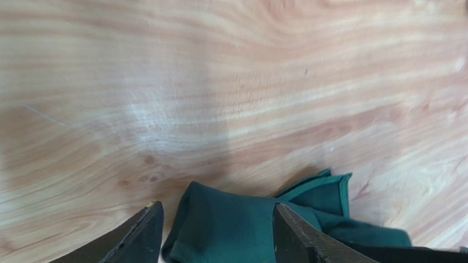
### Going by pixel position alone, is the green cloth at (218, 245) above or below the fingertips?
below

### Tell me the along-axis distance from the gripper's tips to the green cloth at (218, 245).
0.6cm

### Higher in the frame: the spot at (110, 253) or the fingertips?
the fingertips

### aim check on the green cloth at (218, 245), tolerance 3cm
no

